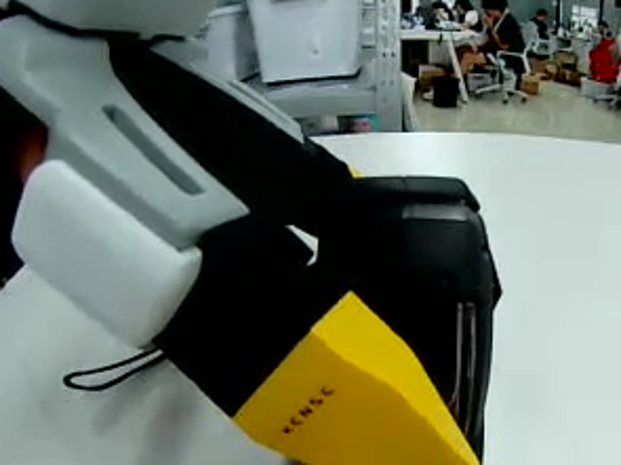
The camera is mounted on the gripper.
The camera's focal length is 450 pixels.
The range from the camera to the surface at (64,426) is 6.5 inches.
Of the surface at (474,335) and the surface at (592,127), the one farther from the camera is the surface at (592,127).
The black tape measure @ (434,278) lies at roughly 3.7 inches from the camera.
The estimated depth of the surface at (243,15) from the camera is 45.0 inches.
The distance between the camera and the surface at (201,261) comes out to 2.7 inches.
